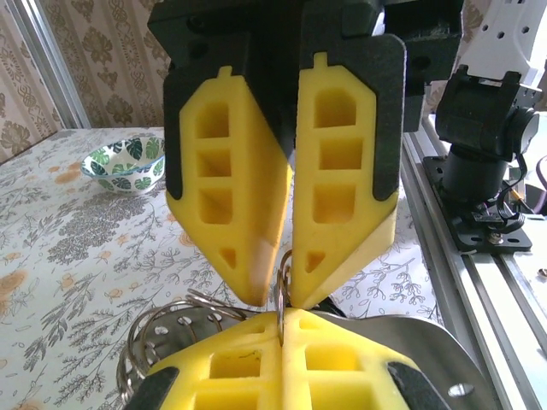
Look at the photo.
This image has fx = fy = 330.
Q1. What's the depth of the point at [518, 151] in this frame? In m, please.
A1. Roughly 0.324 metres.

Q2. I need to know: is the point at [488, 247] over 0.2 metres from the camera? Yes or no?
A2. yes

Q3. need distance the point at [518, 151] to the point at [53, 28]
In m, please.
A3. Straight line: 0.843 metres.

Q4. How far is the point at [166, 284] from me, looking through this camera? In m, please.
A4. It's about 0.337 metres away.

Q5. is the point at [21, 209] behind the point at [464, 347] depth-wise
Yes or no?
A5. yes

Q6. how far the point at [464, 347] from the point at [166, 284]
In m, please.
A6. Estimated: 0.273 metres.

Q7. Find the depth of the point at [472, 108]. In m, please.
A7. Approximately 0.325 metres.

